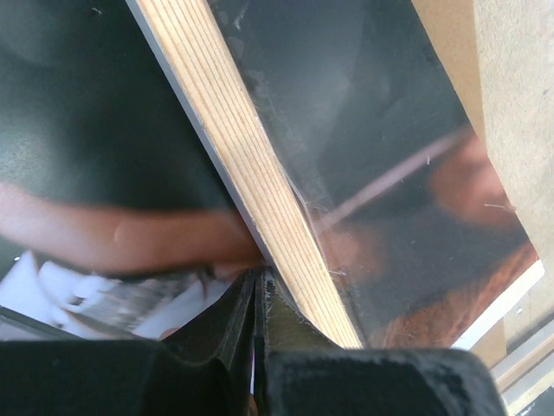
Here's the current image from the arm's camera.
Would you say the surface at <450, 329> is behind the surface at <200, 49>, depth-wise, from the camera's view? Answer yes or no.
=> yes
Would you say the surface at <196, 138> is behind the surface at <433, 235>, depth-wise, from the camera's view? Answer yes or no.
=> no
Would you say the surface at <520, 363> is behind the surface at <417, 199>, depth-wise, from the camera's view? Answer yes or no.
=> yes
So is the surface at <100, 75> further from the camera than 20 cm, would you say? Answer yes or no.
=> no
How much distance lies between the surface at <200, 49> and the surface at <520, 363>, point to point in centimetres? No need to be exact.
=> 28 cm
